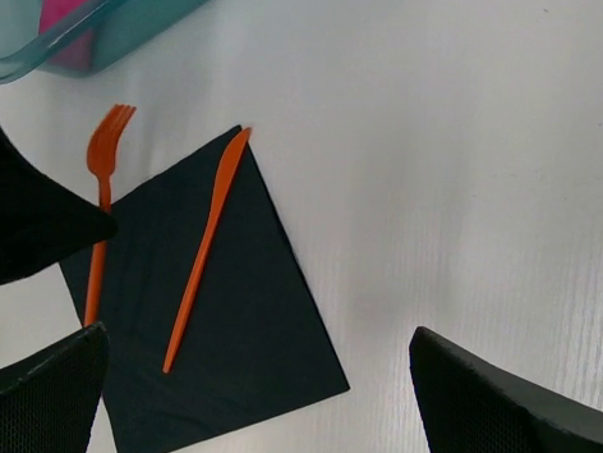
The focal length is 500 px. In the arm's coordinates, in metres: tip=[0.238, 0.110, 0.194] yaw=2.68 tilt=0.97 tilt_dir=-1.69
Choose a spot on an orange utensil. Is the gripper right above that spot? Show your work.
Orange utensil: pixel (234, 150)
Where the gripper would land: (388, 307)
Gap right in the image ≈ -0.106 m
Gap up in the image ≈ 0.107 m
Image right, in the arm's axes = (cos(yaw), sin(yaw)) = (cos(2.68), sin(2.68)) = (-0.895, 0.445)
Image up, in the arm's axes = (-sin(yaw), cos(yaw)) = (-0.445, -0.895)
Move = gap right * image right + gap up * image up = -0.106 * (-0.895, 0.445) + 0.107 * (-0.445, -0.895) = (0.047, -0.143) m
New position = tip + move = (0.238, 0.110) + (0.047, -0.143) = (0.285, -0.033) m
Distance to move = sqrt(0.047^2 + (-0.143)^2) = 0.151 m
Lined up (within 0.02 m)? 0.151 >= 0.02, so no
